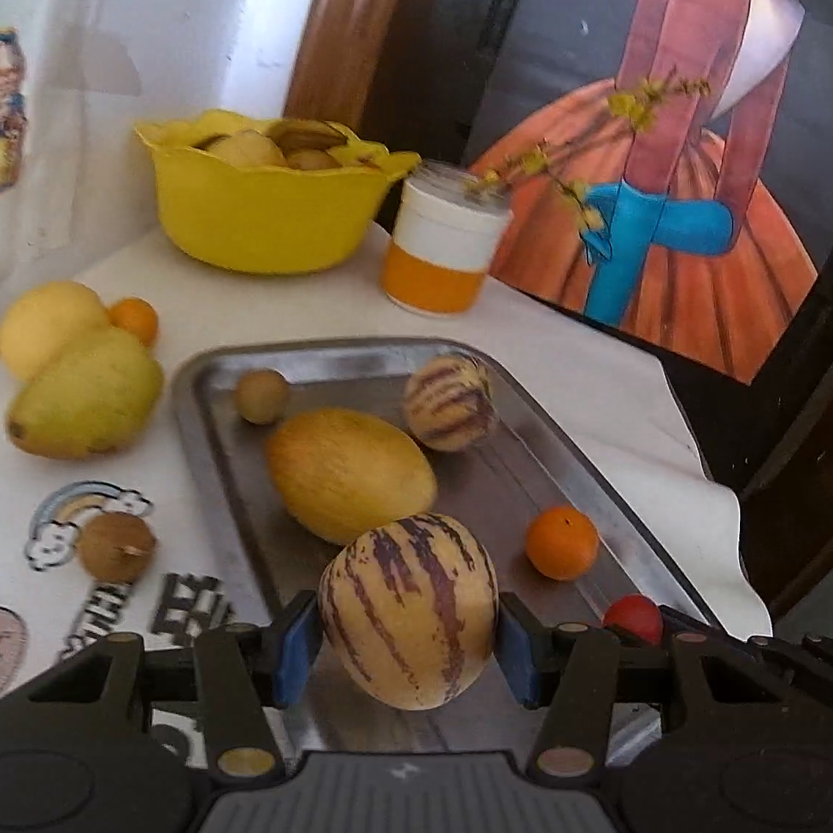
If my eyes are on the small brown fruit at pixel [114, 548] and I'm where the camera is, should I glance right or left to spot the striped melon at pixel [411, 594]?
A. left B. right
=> B
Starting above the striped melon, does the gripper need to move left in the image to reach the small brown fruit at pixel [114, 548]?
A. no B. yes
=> B
